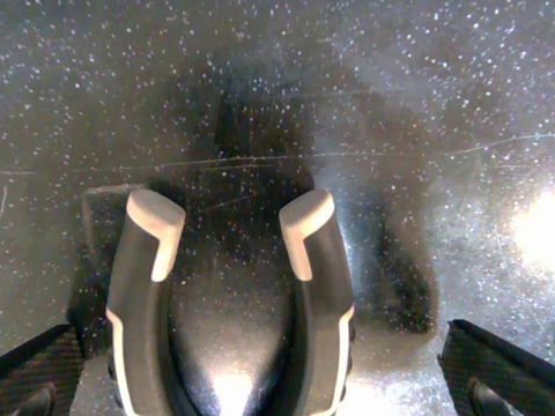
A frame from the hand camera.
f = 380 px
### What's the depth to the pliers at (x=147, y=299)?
Around 8.1 centimetres

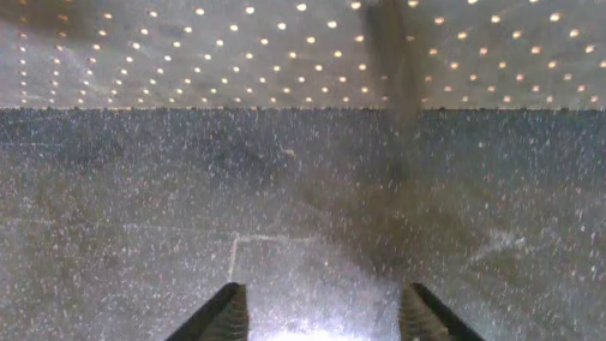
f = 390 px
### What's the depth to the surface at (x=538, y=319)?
Around 22.2 centimetres

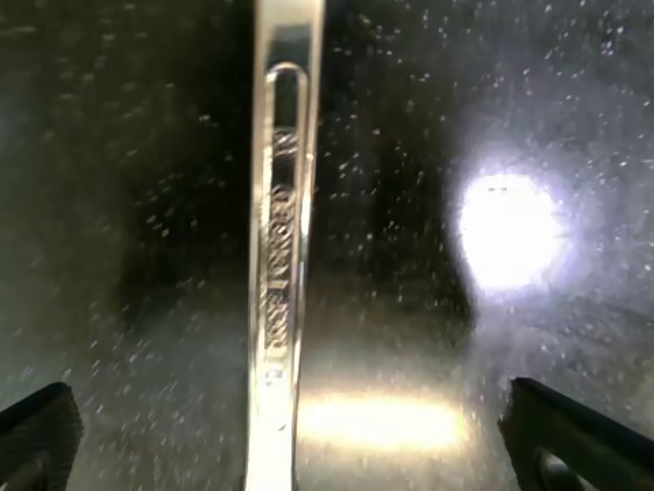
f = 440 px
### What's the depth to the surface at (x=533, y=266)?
Around 10.8 centimetres

